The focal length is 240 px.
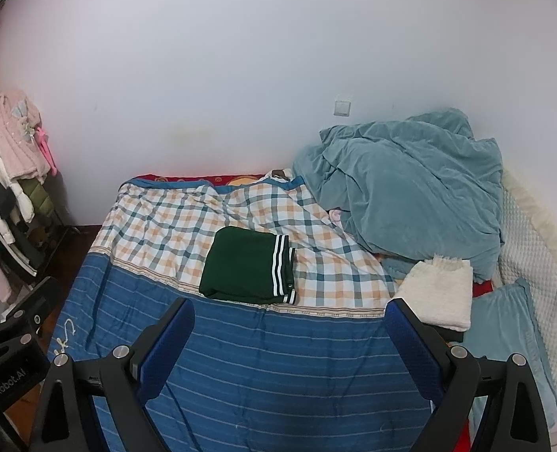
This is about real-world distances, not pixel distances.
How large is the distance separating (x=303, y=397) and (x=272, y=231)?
72.3 centimetres

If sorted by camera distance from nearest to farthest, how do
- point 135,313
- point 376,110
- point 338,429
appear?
1. point 338,429
2. point 135,313
3. point 376,110

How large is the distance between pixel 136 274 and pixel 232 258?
451mm

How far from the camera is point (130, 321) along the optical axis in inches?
30.93

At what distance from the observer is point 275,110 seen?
117.3 centimetres

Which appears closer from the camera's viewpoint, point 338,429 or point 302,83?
point 338,429

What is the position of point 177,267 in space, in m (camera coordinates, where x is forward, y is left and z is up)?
(0.990, 0.443, -0.180)

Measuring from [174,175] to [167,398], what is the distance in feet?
4.105

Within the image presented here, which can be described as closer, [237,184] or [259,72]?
[259,72]

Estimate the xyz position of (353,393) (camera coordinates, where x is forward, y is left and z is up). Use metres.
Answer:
(0.639, -0.243, -0.555)

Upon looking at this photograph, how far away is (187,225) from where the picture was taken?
117.2 cm

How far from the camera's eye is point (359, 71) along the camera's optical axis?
1001 millimetres

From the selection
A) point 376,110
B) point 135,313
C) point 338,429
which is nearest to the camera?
point 338,429

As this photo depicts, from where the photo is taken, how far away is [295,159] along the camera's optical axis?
1306mm

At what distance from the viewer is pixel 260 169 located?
4.655ft

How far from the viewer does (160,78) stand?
100.1cm

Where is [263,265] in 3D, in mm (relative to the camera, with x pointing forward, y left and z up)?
(1007, 65, -163)

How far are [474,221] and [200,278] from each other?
3.954 feet

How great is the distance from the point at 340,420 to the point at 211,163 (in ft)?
4.644

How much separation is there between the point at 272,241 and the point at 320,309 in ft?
1.218

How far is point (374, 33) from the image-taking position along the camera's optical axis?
2.754 ft

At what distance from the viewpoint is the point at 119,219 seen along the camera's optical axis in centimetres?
112.8
